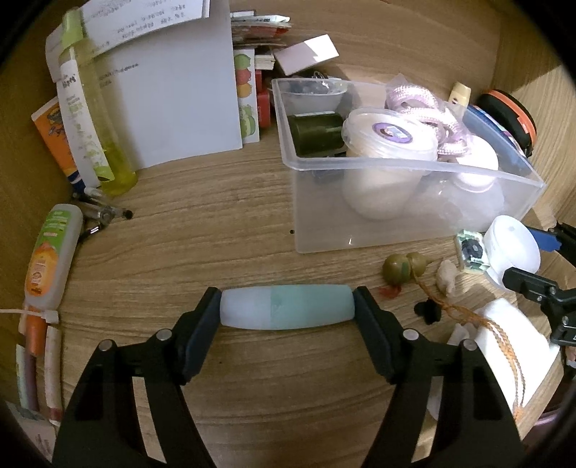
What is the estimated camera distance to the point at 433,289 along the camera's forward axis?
125 millimetres

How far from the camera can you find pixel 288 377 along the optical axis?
9.7 centimetres

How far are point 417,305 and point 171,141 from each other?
26.6 cm

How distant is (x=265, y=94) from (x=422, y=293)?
0.234 meters

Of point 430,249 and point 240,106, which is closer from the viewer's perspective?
point 430,249

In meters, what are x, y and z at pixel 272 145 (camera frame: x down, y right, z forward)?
(-0.097, -0.017, 0.231)

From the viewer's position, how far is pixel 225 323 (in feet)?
0.345

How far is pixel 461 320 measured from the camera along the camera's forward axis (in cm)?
10.9

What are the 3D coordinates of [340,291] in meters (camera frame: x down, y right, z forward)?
(0.031, 0.028, 0.113)

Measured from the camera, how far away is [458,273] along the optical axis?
0.433 ft

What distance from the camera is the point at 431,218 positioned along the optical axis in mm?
126

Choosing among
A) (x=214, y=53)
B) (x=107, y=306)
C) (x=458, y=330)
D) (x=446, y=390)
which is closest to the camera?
(x=446, y=390)

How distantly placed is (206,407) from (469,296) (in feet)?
0.614

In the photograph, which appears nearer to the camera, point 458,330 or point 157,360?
point 157,360

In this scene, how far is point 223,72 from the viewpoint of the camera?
15.8 cm

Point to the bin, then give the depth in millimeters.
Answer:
(395, 215), 121 millimeters

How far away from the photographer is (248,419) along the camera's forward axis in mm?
81

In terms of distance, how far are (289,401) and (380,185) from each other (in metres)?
0.117

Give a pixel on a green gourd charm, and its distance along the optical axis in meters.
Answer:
(403,267), 0.120 meters

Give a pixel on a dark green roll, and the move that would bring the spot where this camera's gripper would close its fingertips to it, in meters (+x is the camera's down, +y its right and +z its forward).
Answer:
[316, 133], offset (-0.129, 0.027, 0.063)
